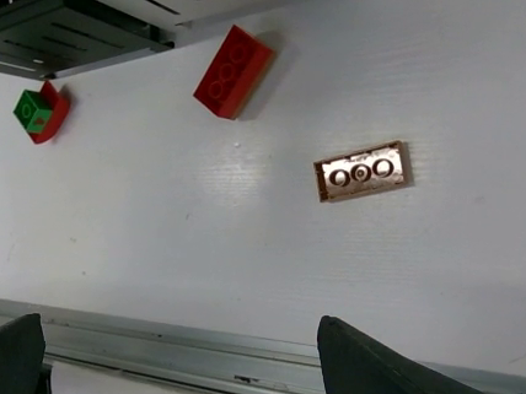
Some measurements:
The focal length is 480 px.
Operator: Would sliding the green brick located at [32, 111] a little rightward in the image bring it nearer to the red lego located at [242, 59]?
A: no
B: yes
Robot: B
Operator: If a tool sweeps the green brick located at [32, 111] leftward in the camera image, does the green brick located at [32, 111] get closer to the red lego located at [242, 59]?
A: yes
B: no
Robot: B
